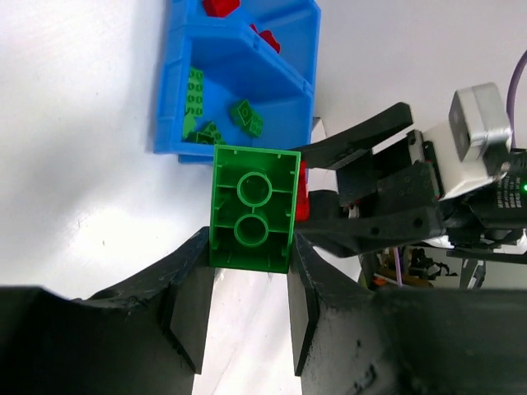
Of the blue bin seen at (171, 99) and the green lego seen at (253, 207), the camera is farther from the blue bin.
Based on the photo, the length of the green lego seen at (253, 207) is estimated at 2 in.
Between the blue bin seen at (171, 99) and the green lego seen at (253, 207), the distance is 12 in.
